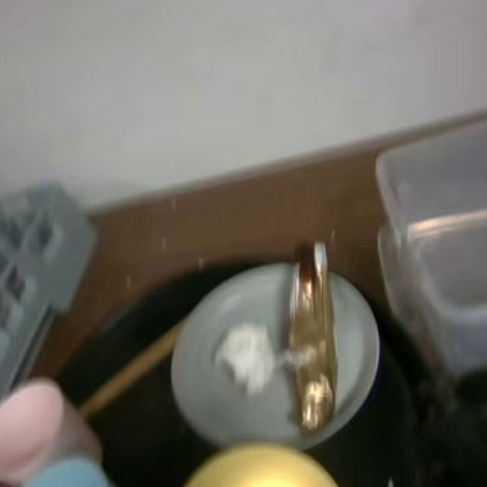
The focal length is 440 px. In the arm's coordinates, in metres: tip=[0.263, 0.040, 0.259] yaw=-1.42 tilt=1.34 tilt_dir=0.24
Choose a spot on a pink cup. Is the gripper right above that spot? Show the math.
Pink cup: at (41, 433)
Going straight down, the gripper lands: below the picture
Error right in the picture ~ -0.212 m
Error up in the picture ~ 0.130 m
Picture right, in the arm's axes = (cos(yaw), sin(yaw)) = (cos(-1.42), sin(-1.42)) = (0.150, -0.989)
Picture up, in the arm's axes = (-sin(yaw), cos(yaw)) = (0.989, 0.150)
Move = error right * picture right + error up * picture up = -0.212 * (0.150, -0.989) + 0.130 * (0.989, 0.150) = (0.097, 0.229) m
New position = tip + move = (0.263, 0.040) + (0.097, 0.229) = (0.360, 0.269) m
Length of the move = sqrt(0.097**2 + 0.229**2) = 0.249 m
Lined up (within 0.02 m)? 0.249 >= 0.02, so no
